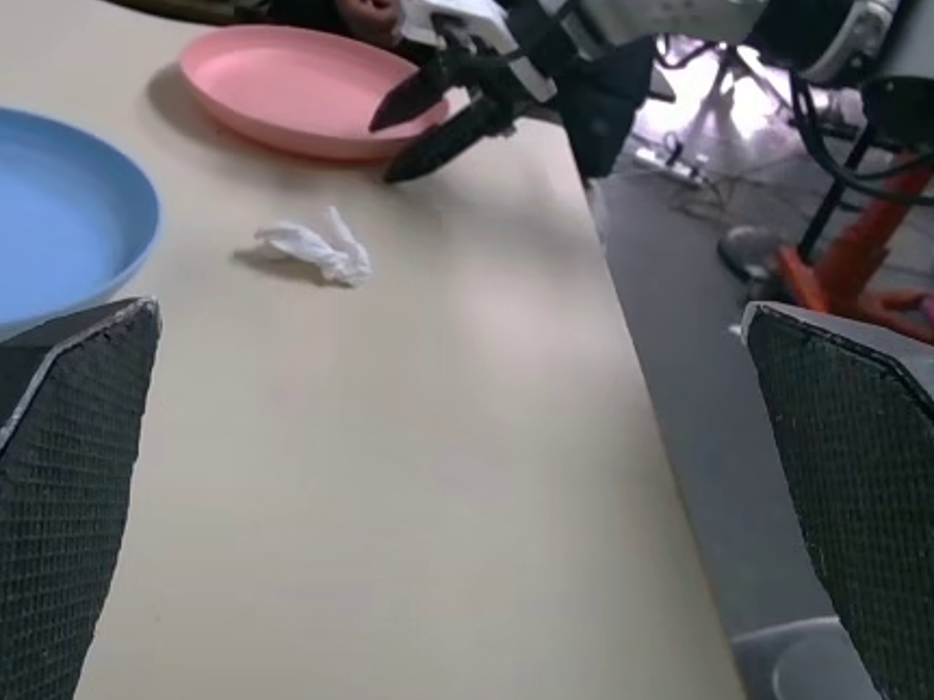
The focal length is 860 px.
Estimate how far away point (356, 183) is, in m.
0.528
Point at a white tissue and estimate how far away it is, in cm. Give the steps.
Pixel: (332, 250)
Endpoints: (276, 223), (369, 260)
Size in the image = √((369 - 276)² + (260 - 223)²) = 100 px
Real size ≈ 5.1 cm
Depth = focal length × real size / size in the image = 860 × 5.1 / 100 = 43.9 cm
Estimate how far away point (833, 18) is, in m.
0.432
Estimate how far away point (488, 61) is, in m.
0.497
